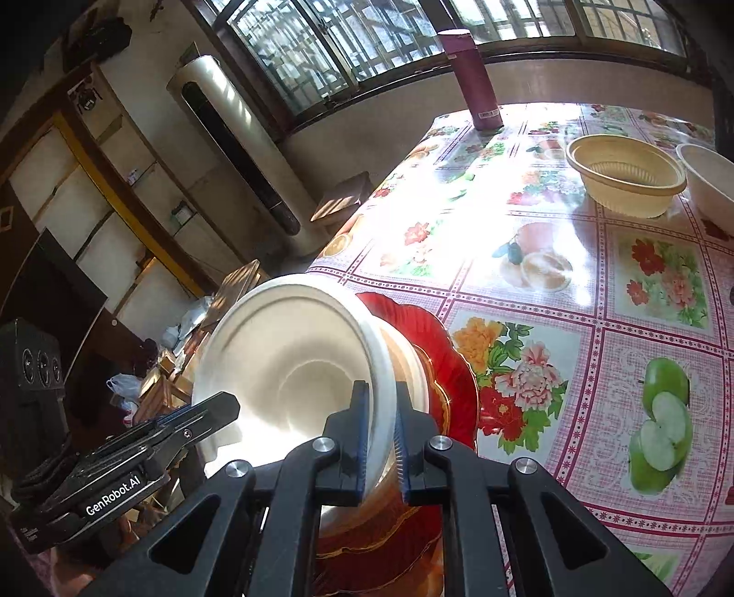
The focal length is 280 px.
In the comparison between the tilted white bowl at (294, 363) and pixel (224, 510), the closer to the camera is pixel (224, 510).
The camera is separated from the red plate at (452, 363) by fifteen centimetres.
The range from the camera to pixel (294, 87) is one hundred thirty-eight centimetres.
By my estimate, pixel (305, 466) is seven centimetres from the camera.
